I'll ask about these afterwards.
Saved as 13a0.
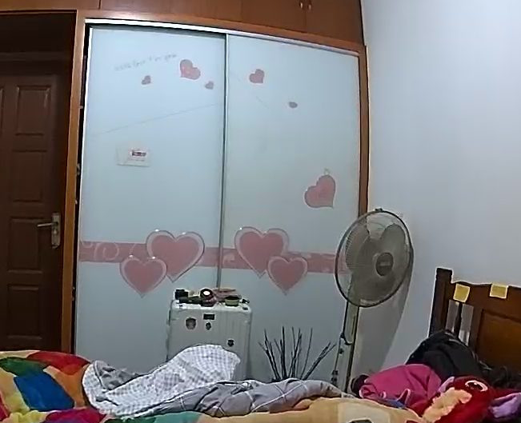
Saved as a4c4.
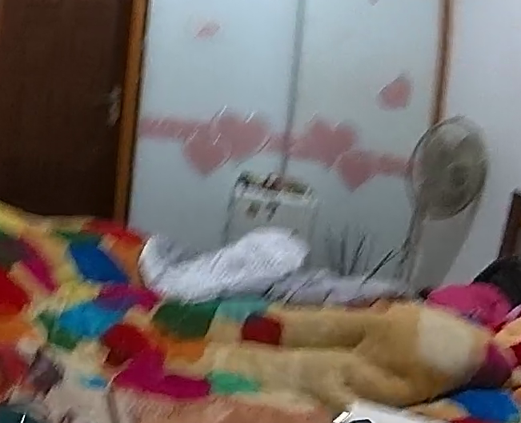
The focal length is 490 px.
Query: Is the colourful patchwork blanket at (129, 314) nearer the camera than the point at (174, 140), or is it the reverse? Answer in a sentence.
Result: For the colourful patchwork blanket at (129, 314) versus the point at (174, 140), closer to the camera is the colourful patchwork blanket at (129, 314).
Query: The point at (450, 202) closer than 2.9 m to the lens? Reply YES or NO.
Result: YES
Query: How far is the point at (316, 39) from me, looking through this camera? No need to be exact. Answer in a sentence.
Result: Relative to the camera, the point at (316, 39) sits at a depth of 2.3 m.
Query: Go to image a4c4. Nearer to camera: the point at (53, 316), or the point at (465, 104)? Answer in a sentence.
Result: Between the point at (53, 316) and the point at (465, 104), the one more in the foreground is the point at (53, 316).
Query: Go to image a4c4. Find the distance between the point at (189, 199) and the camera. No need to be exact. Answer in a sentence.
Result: The point at (189, 199) lies at roughly 2.3 m from the camera.
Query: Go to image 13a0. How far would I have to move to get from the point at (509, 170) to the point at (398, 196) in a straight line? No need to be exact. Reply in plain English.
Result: Straight-line distance, the point at (509, 170) to the point at (398, 196): 0.8 m.
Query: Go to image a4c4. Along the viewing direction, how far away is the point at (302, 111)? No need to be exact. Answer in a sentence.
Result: The range from the camera to the point at (302, 111) is 2.3 m.
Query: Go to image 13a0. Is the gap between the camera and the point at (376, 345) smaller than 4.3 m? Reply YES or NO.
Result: YES
